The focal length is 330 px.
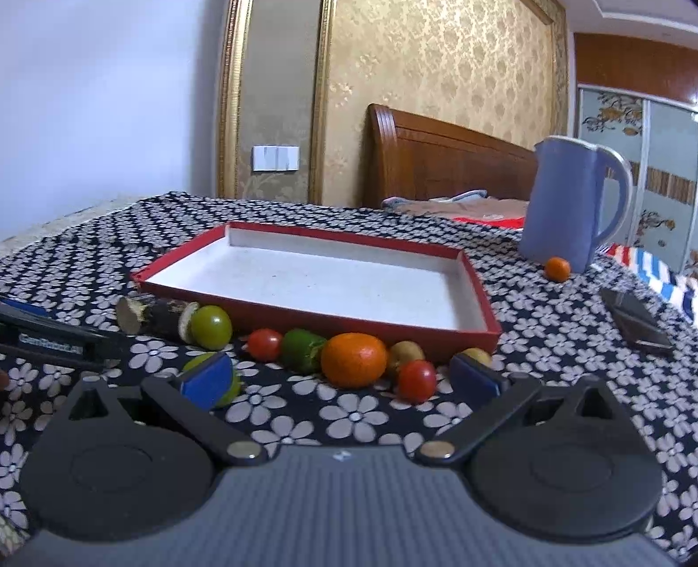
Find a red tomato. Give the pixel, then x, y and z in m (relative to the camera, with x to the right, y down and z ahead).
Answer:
[416,381], at (0.042, 0.061, 0.198)

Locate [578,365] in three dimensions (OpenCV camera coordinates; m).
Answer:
(0.213, 0.077, 0.245)

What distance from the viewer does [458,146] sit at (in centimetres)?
156.8

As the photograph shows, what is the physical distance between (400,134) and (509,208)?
70.3cm

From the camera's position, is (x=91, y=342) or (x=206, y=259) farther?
(x=206, y=259)

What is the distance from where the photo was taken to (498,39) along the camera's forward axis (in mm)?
1581

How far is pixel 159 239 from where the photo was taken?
474 mm

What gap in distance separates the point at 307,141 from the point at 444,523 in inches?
50.09

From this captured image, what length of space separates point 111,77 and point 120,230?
724mm

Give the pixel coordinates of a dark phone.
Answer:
(636, 322)

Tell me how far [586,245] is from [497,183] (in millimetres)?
1523

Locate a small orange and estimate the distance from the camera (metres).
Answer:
[557, 268], 0.431 metres

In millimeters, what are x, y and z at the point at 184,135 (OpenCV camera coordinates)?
(-580, -523, 980)

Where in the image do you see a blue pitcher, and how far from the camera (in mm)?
(572, 207), 461 mm

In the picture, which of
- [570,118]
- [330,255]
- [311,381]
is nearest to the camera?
[311,381]

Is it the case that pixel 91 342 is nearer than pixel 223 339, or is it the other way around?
pixel 91 342

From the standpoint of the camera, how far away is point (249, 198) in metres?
1.12

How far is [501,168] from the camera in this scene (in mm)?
1815

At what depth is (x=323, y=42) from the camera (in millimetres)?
1013

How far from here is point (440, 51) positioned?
1.38m

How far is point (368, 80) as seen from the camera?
124.3cm
